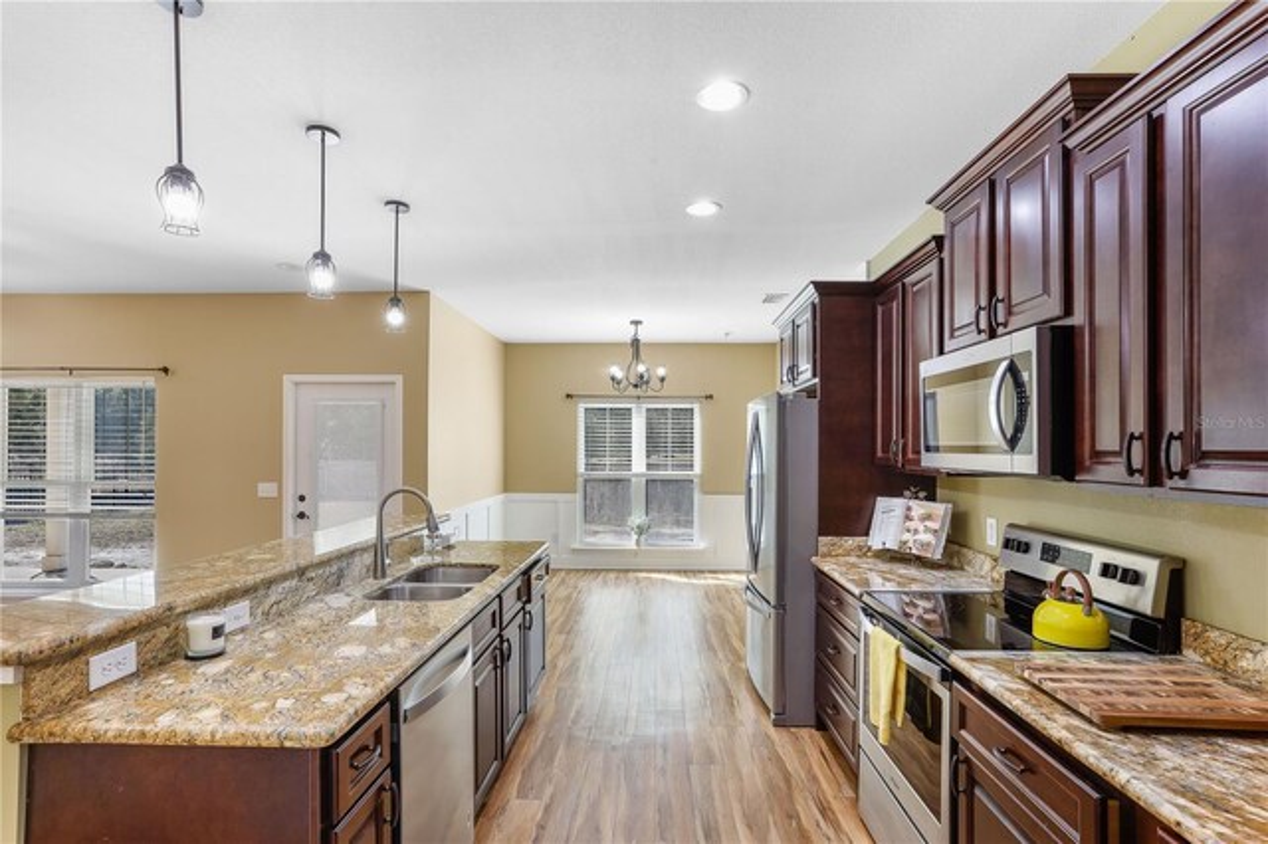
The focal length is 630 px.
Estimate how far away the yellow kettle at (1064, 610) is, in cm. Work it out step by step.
Edge pixels: (1072, 568), (1072, 650)
Real size ≈ 23.8 cm
Apparent size = 650 − 568 = 82 px
Depth = focal length × real size / apparent size = 630 × 23.8 / 82 = 182.9 cm
